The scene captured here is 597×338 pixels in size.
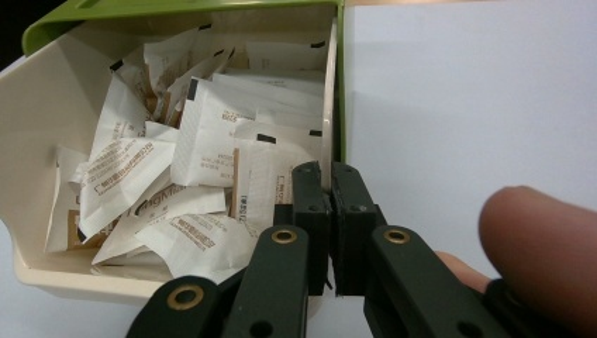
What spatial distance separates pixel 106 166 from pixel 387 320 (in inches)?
5.06

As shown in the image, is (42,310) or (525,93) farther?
(525,93)

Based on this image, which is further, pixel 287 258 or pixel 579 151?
pixel 579 151

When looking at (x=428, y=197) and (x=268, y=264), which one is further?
(x=428, y=197)

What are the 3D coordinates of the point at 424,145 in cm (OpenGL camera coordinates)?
(9.4, 1.7, -22.8)

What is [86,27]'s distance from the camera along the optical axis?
0.151 m

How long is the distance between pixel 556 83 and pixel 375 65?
0.149 m

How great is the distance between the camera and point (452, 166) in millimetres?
213

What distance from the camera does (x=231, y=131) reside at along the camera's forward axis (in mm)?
140

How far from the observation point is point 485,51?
0.291 meters

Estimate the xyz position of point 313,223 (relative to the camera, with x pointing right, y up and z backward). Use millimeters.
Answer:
(4, -14, -77)

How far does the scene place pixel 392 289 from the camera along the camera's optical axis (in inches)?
2.39

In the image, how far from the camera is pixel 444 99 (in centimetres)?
25.7

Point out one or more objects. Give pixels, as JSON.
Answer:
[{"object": "packets", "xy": [213, 141]}]

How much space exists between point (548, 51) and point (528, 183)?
0.538 ft

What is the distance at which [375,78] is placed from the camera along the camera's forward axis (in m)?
0.287

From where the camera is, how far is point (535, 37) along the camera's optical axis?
29.4 cm

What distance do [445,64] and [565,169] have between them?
0.137 m
